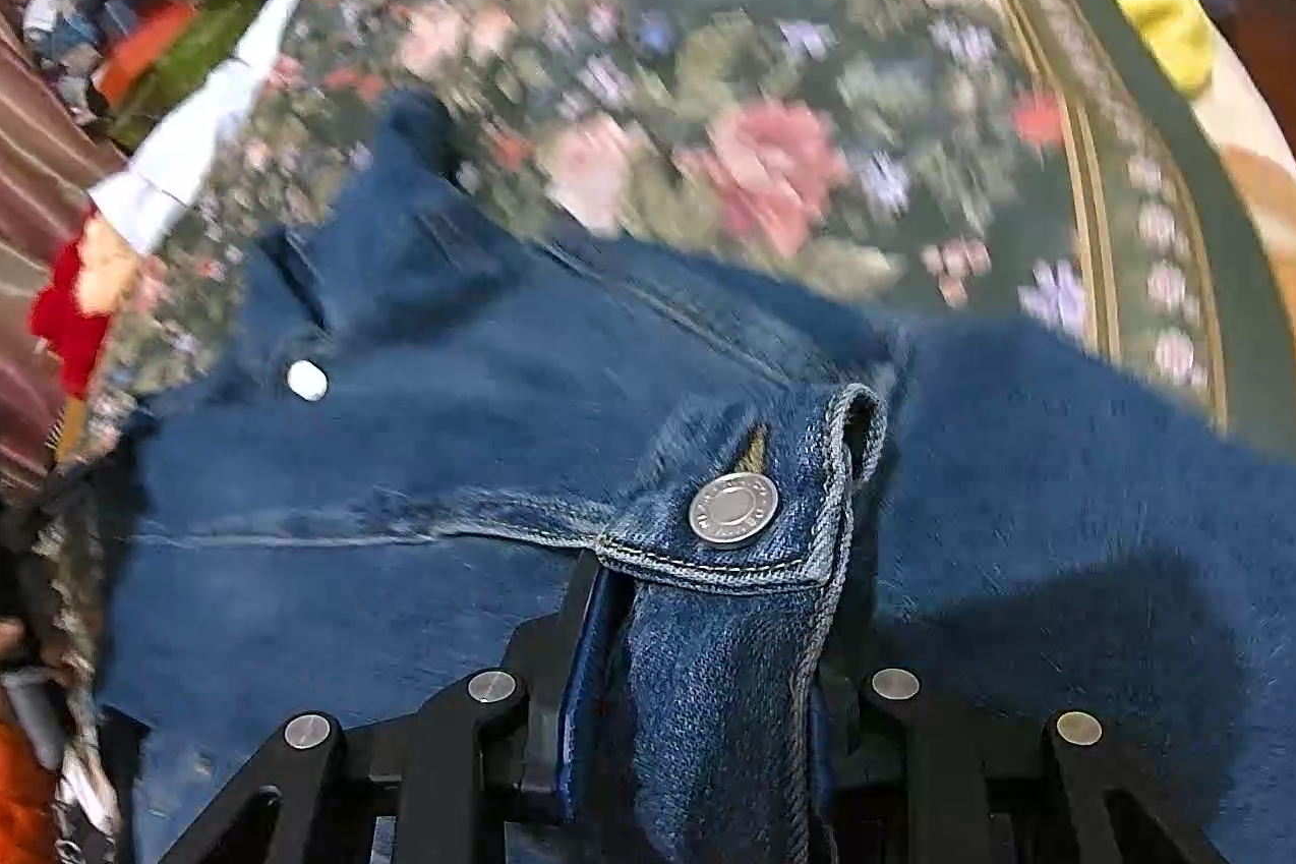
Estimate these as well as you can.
**Where in the image can you see a round metal snap button? Not visible? Then just say 'N/A'.**
(731, 511)

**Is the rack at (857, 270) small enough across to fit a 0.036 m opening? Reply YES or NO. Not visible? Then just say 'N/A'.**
N/A

